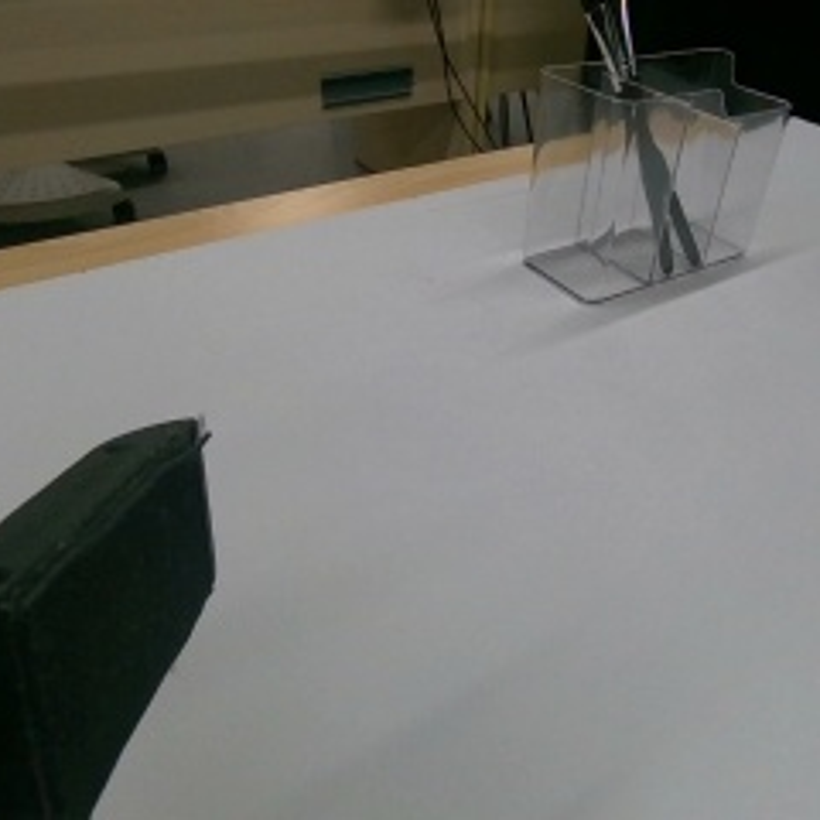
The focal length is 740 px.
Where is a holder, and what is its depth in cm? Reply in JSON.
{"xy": [657, 148], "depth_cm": 34.4}
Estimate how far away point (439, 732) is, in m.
0.196
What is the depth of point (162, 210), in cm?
190.7
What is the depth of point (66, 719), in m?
0.063
